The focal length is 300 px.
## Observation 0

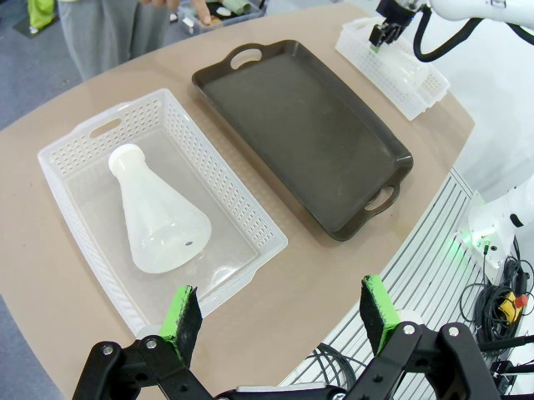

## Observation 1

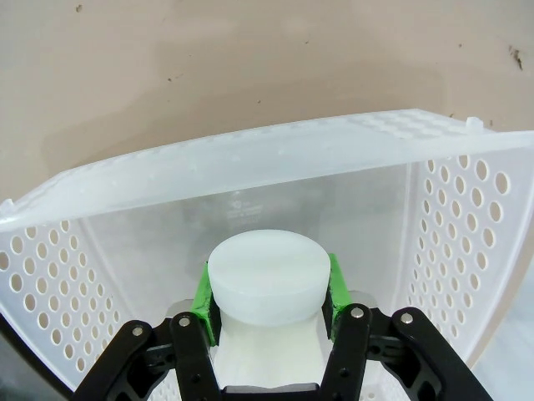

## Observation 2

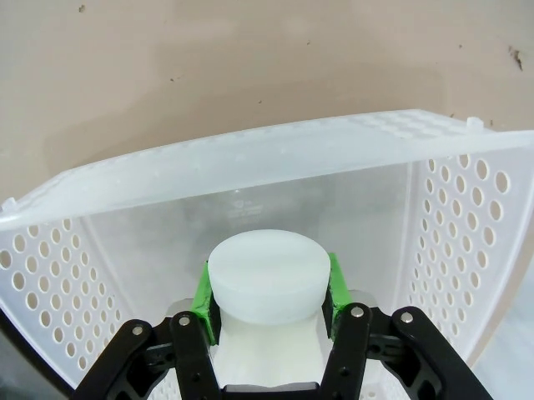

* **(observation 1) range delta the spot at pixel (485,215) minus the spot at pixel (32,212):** 3.1 cm.
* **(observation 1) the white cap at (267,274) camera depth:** 11.9 cm.
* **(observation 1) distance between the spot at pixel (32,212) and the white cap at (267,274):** 8.8 cm.
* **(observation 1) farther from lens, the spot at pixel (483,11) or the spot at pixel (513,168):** The spot at pixel (483,11).
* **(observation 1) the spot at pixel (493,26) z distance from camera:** 11.1 cm.
